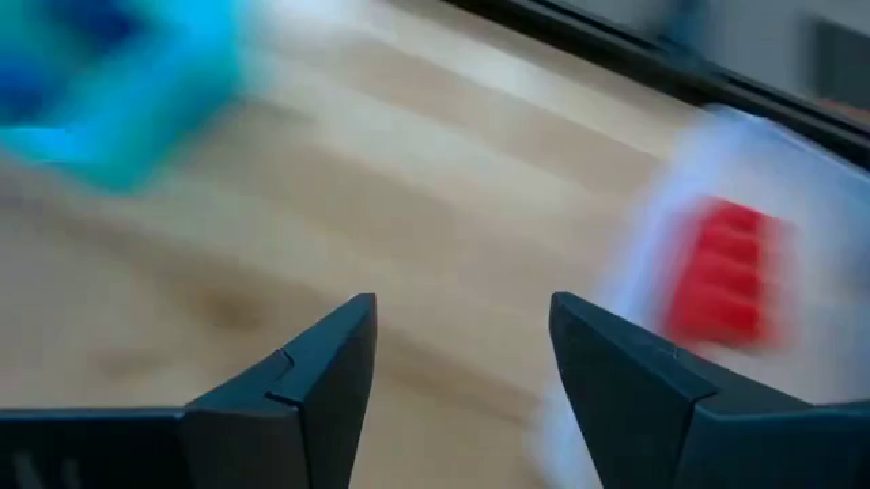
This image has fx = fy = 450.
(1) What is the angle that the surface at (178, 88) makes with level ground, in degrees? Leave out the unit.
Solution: 80
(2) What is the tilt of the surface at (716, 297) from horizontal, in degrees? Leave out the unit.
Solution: 19
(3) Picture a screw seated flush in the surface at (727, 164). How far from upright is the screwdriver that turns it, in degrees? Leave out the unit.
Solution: 1
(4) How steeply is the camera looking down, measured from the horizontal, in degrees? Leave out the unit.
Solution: 67
